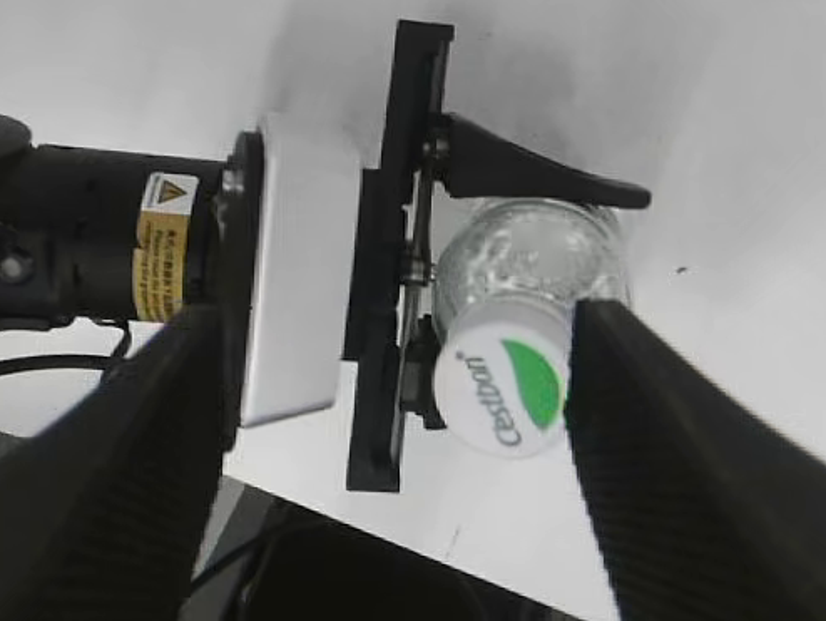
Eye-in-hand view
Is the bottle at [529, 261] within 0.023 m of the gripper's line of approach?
no

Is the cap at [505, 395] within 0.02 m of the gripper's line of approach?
no

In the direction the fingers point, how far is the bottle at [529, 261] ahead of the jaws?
10.5 cm.

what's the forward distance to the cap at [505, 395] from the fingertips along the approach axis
The cap at [505, 395] is 4.1 cm ahead.

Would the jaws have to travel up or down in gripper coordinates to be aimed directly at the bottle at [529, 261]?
The gripper should go down.

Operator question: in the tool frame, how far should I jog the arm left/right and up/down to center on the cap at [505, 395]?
Move the gripper 2.3 cm to the right and 3.9 cm down.

